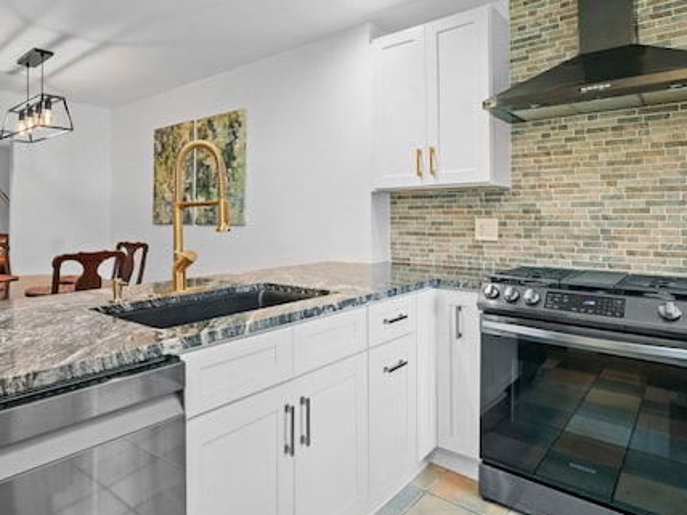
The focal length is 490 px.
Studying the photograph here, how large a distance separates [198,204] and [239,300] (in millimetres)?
493

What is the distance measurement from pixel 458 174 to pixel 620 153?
73 cm

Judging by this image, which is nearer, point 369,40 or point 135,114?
point 369,40

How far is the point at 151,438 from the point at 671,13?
271 centimetres

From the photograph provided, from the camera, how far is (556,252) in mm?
2628

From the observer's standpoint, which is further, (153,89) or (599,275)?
(153,89)

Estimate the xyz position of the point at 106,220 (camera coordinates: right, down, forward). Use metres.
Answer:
(-2.63, -0.41, 5.15)

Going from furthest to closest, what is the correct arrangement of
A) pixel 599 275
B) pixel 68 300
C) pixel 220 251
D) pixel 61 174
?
pixel 61 174 > pixel 220 251 > pixel 599 275 > pixel 68 300

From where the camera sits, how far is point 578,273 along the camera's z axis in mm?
2368

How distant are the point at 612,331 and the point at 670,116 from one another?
1.11 meters

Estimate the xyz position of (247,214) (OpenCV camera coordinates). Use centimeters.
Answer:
(-76, -34, 376)

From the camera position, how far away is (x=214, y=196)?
399 cm

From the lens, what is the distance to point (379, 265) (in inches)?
118

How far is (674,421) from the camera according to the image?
71.2 inches

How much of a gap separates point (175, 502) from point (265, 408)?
35cm

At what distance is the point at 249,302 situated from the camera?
6.97 ft

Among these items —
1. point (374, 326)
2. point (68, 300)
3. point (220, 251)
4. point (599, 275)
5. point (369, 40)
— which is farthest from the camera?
point (220, 251)

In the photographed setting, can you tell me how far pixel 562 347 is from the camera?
1.98 m

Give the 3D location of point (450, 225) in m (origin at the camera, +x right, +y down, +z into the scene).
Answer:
(0.61, -0.19, 2.96)

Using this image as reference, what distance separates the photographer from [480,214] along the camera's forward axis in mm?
2853

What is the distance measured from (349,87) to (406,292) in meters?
1.58

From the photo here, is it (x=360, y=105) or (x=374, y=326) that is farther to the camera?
(x=360, y=105)

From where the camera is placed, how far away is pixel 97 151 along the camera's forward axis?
5.03 m
